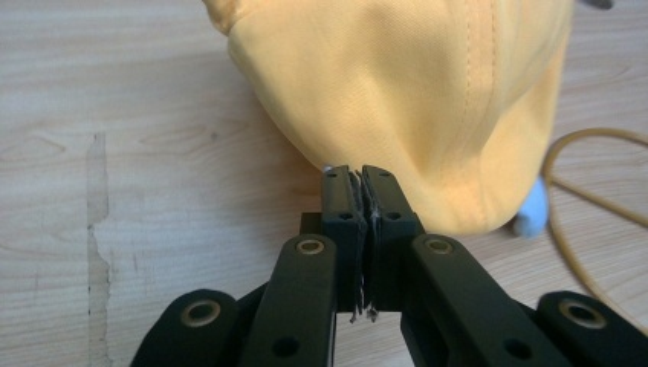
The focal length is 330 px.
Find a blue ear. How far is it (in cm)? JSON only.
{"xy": [532, 217], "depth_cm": 18.7}
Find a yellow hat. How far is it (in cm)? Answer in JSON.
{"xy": [405, 87], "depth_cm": 13.5}
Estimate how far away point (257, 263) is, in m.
0.165
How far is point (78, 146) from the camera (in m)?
0.181
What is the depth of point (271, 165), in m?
0.193
